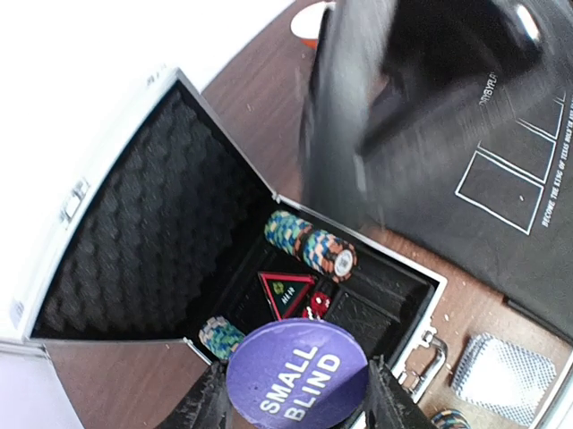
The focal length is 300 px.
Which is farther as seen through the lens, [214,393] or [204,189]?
[204,189]

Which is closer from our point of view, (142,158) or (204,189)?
(142,158)

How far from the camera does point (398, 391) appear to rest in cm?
6.9

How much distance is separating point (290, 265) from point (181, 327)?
14.4 cm

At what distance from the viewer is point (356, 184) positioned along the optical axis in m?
0.062

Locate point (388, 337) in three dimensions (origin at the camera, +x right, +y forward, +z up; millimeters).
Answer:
(91, 269, -112)

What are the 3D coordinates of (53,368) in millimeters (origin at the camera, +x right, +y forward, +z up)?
(-497, 430, -300)

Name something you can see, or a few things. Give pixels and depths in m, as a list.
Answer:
- bowl (309, 21): 0.449 m
- red-edged triangle (286, 293): 0.322 m
- purple SMALL BLIND disc (297, 370): 0.085 m

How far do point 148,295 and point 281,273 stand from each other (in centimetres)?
14.7

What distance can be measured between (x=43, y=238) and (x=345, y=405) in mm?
192

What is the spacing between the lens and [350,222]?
0.218 ft

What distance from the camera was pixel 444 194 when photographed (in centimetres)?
30.5

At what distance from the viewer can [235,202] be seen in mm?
302

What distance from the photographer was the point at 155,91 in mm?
153

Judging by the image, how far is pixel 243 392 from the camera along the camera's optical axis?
0.085 m

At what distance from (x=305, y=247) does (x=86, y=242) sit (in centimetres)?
20.0

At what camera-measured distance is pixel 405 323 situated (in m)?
0.260

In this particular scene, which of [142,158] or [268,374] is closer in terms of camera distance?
[268,374]
